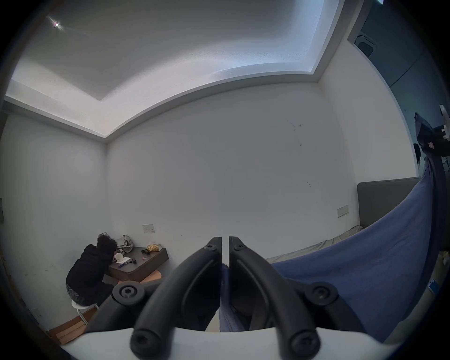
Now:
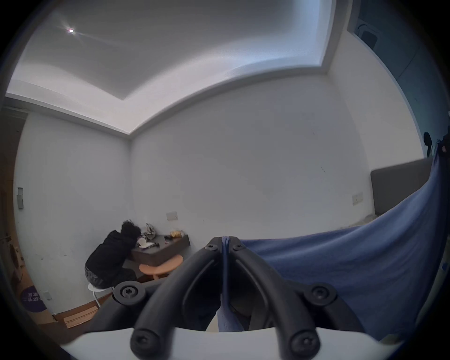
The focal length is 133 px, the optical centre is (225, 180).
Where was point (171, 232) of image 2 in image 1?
[148, 246]
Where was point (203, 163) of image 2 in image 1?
[180, 174]
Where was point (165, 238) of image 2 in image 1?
[142, 252]
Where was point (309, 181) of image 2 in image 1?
[293, 196]
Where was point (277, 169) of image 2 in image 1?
[260, 183]
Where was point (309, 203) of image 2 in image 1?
[293, 219]
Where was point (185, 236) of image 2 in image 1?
[163, 250]
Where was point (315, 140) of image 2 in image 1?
[302, 152]
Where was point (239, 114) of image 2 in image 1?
[222, 121]
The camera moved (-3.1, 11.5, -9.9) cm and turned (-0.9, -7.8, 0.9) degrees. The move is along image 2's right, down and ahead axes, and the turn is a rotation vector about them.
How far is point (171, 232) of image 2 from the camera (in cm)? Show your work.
Same point in image 1: (148, 246)
Lens distortion: too large to triangulate
Depth by eye ≈ 142.2 cm
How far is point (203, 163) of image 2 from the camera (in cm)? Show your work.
Same point in image 1: (180, 174)
Lens distortion: small
Corrected for the turn = (180, 174) rotated by (0.9, 7.8, -0.9) degrees = (199, 173)
Shift in y = 173 - 163 = 10 px
Pixels from centre = 173 - 180 = -7 px
Depth = (focal length · move down - pixels from centre · move ahead) / shift = (133 · 11.5 - (-7) · (-9.9)) / 10 = (1529.5 - 69.3) / 10 = 1460.2 / 10 = 146.0 cm
